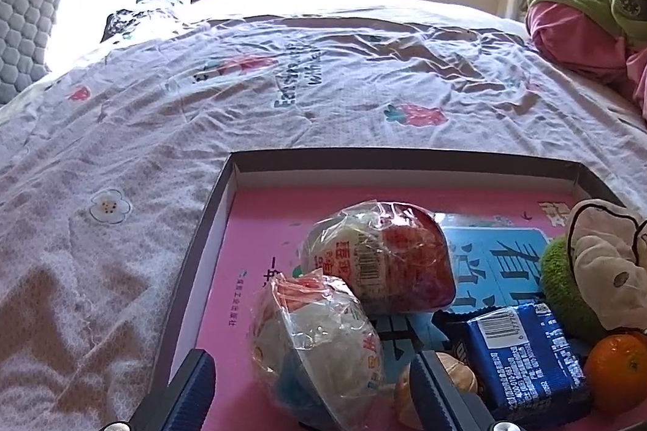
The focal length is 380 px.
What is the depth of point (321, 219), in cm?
25.5
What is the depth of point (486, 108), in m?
0.417
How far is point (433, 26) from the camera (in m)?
0.696
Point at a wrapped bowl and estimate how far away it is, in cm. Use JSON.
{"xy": [316, 359], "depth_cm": 12.3}
